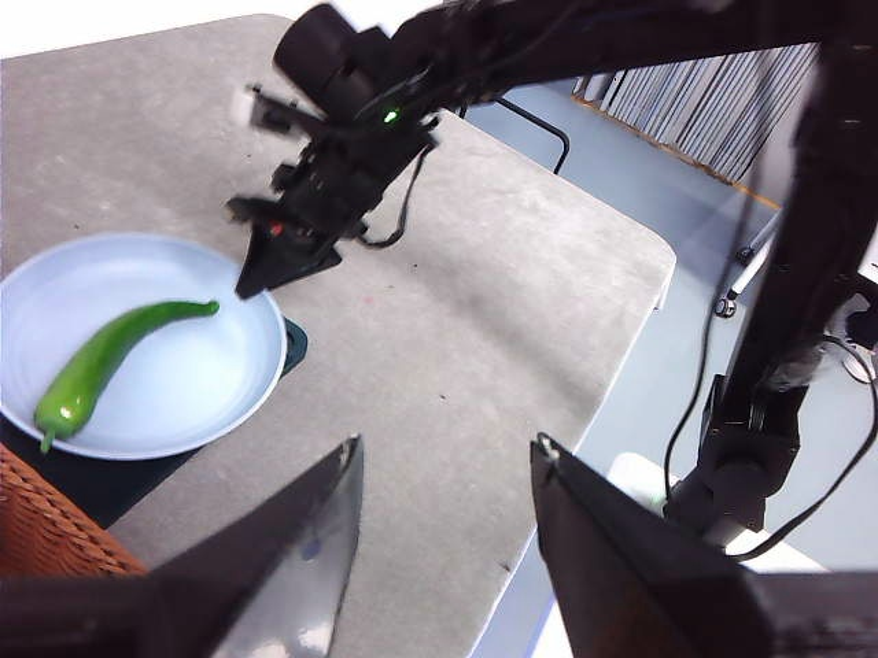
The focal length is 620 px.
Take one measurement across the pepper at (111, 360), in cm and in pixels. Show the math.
Real size ≈ 14.6 cm
Endpoints: (37, 425), (179, 302)
Size in pixels = sqrt((179 - 37)^2 + (425 - 302)^2) = 188 px
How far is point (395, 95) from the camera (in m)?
0.40
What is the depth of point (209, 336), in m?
0.54
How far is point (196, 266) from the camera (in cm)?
56.4
